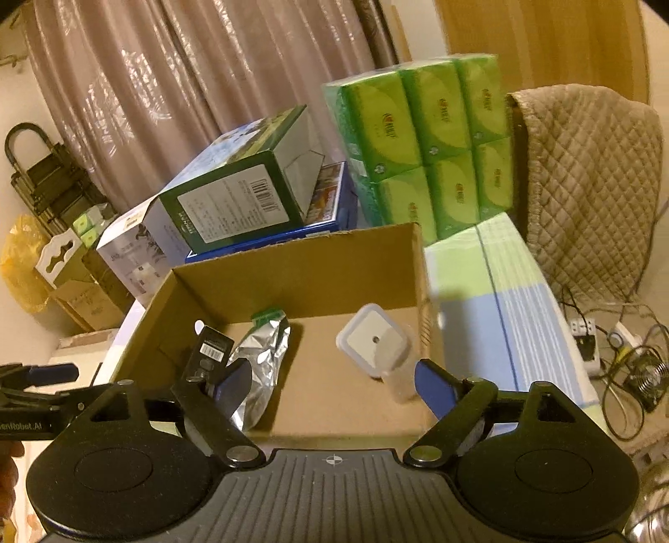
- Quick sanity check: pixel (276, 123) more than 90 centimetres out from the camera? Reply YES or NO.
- NO
